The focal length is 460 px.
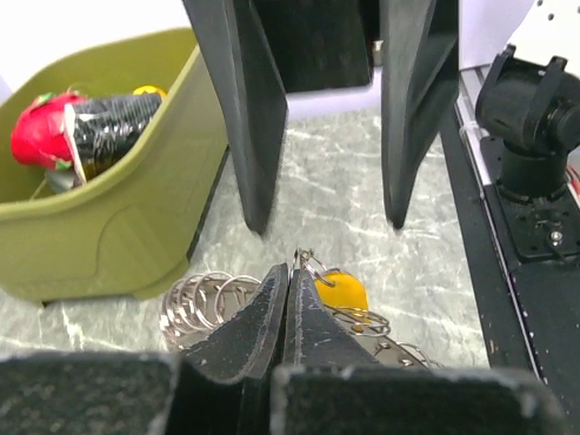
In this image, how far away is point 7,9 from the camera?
0.71m

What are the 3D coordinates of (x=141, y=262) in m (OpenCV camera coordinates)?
(-0.152, 0.047, 0.480)

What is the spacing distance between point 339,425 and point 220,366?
0.05 metres

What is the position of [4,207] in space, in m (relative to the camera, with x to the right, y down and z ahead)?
(-0.250, -0.009, 0.411)

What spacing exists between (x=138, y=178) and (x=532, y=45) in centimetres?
36.8

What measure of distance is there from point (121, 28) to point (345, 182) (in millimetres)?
426

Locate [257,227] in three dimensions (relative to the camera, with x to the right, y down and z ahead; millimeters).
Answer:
(-11, 4, 161)

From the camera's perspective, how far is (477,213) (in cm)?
49.4

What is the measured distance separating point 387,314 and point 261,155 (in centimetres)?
30.3

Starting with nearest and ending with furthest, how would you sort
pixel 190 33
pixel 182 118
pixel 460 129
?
1. pixel 182 118
2. pixel 460 129
3. pixel 190 33

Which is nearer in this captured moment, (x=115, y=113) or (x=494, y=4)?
(x=115, y=113)

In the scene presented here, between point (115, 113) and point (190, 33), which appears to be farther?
point (190, 33)

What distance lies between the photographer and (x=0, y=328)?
557mm

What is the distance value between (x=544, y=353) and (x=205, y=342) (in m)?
0.36

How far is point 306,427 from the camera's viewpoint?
1.19 inches

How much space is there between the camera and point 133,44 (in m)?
0.69

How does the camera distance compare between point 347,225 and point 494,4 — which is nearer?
point 347,225

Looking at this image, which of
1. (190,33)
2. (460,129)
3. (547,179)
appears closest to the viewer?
(547,179)

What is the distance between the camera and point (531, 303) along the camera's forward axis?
15.35 inches

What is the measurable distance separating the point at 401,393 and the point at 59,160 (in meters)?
0.62

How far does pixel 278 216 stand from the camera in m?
0.57

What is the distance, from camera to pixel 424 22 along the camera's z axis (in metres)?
0.14

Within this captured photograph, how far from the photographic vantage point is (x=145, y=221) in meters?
0.46
